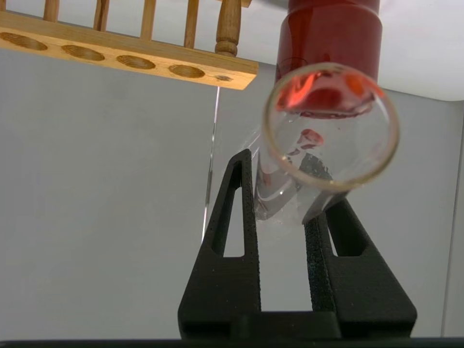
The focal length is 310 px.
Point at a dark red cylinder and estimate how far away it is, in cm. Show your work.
Location: (331, 34)
Endpoints: (279, 39), (380, 40)
Size in pixels = √((380 - 279)² + (40 - 39)²) = 101 px
Real size ≈ 7.3 cm
Distance = focal length · real size / size in pixels = 310 · 7.3 / 101 = 22.4 cm
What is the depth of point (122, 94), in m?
0.377
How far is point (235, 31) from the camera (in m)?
0.195
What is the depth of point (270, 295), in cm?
45.1
